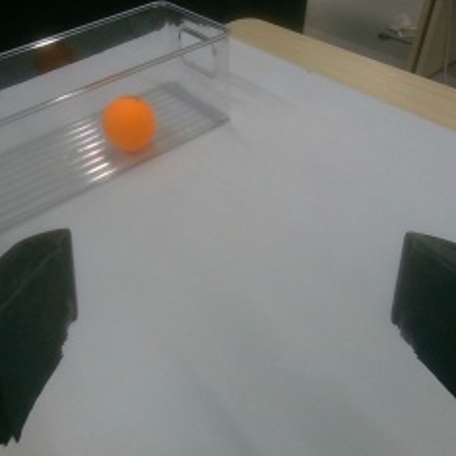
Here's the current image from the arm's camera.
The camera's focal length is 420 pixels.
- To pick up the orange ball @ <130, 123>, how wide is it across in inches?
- ~1.5 inches.
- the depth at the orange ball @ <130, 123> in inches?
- ~11.6 inches.
